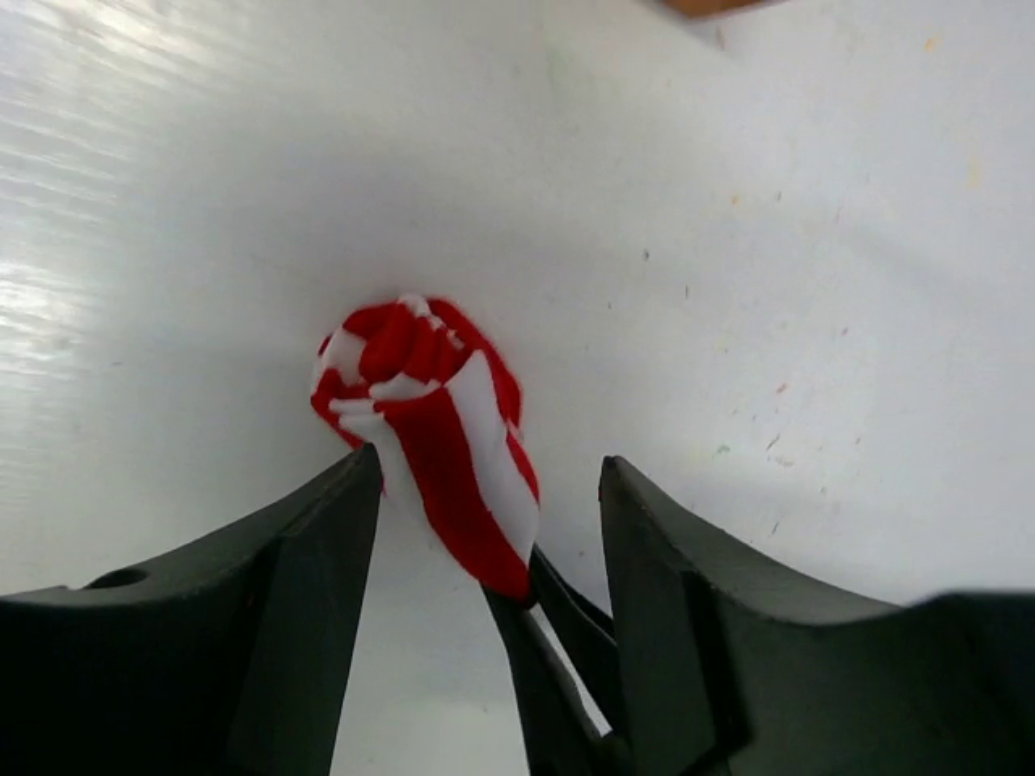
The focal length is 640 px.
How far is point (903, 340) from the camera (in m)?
0.312
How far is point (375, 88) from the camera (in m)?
0.175
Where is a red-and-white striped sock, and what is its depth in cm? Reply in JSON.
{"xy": [429, 403], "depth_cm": 15.5}
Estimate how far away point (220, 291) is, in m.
0.176
